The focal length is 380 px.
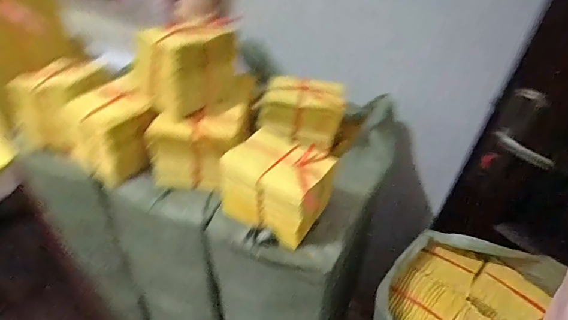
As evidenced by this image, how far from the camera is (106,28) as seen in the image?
137.4cm

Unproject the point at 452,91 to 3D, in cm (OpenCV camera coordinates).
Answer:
(39.2, -16.0, 89.1)

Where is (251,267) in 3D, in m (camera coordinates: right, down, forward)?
(-0.060, 0.196, 0.697)

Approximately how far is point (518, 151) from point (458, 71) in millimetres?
194

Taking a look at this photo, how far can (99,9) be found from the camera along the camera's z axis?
137.8 cm

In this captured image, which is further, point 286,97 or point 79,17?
point 79,17

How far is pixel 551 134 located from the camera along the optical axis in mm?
803

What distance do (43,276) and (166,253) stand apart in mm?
599

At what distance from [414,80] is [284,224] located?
1.718 ft

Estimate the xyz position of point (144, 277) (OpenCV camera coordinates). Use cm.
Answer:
(-32.1, 27.0, 88.0)

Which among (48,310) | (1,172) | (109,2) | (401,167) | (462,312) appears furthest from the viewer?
(109,2)

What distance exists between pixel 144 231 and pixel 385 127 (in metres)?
0.579

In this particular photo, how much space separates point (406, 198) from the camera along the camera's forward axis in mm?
1056

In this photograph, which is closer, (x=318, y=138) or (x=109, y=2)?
(x=318, y=138)

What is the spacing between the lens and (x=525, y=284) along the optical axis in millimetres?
736

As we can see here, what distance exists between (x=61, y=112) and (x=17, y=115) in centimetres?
11.8

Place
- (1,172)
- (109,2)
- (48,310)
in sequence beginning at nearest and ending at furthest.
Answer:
(1,172) < (48,310) < (109,2)

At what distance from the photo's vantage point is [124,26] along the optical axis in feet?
4.391

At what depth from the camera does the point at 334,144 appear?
0.863 meters

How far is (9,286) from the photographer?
1.096 m

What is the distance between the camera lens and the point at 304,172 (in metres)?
0.615

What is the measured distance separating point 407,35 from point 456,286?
19.44 inches

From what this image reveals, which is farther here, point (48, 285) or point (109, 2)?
point (109, 2)
